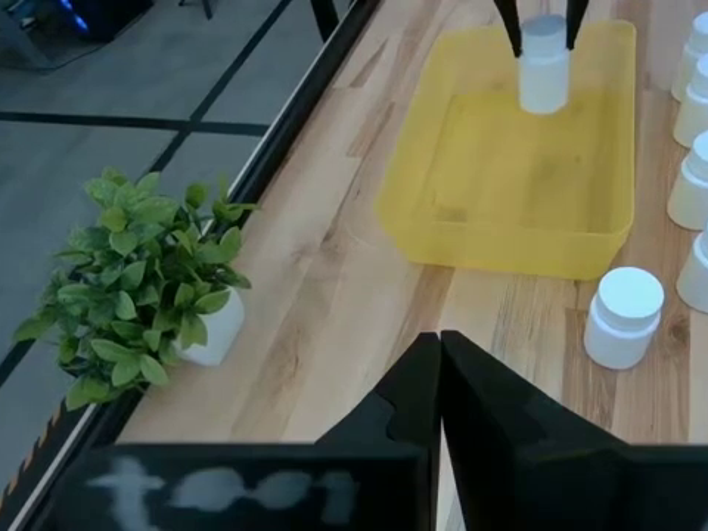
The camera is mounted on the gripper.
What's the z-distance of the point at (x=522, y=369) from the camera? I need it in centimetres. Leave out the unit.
32.8
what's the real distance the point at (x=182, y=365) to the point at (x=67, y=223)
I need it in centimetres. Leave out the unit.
178.0
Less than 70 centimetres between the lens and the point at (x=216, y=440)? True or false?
True
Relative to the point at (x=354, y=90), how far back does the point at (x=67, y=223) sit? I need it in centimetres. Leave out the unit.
133.5
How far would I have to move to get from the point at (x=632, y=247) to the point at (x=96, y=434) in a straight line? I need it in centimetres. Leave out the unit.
44.4
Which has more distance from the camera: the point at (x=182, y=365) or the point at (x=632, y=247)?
point at (x=182, y=365)
